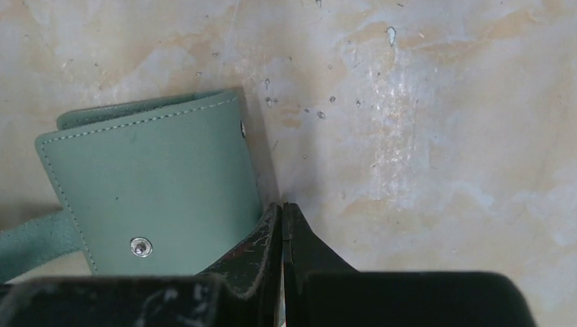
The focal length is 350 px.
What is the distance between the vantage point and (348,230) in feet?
0.512

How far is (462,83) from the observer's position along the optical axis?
0.134 m

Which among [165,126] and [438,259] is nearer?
[165,126]

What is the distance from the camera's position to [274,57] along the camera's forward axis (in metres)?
0.135

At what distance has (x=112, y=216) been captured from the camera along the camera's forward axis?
14.2 cm

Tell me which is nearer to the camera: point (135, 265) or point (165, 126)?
point (165, 126)

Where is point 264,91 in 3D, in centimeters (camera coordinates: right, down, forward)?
(-0.9, -2.8, 13.9)

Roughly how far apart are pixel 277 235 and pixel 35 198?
12.1 centimetres

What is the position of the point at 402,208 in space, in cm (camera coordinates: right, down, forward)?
(4.9, 1.9, 15.1)

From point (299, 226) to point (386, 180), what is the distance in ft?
0.176

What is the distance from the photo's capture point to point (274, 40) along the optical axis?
0.435 feet

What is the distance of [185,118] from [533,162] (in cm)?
13.9

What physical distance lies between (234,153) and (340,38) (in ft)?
0.193

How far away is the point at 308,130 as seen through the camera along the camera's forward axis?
0.469 feet

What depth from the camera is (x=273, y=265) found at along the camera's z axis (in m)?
0.084

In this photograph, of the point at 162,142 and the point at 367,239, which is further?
the point at 367,239

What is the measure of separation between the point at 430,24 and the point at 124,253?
15.1 cm

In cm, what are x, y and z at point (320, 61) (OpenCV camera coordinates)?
(1.2, -3.9, 13.4)

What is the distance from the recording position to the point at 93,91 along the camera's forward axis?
0.142 m

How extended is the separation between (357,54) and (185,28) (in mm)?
66

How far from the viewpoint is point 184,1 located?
130 millimetres
